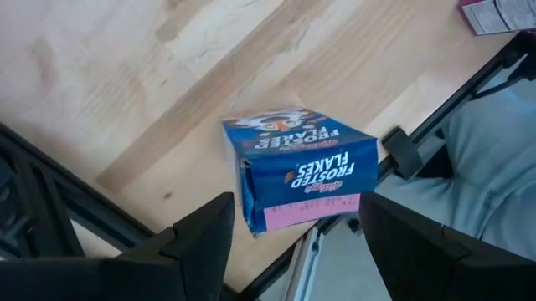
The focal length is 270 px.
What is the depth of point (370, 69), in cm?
25.2
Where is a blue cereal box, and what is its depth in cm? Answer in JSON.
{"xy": [304, 158], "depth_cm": 12.6}
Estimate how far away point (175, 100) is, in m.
0.220
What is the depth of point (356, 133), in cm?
14.8
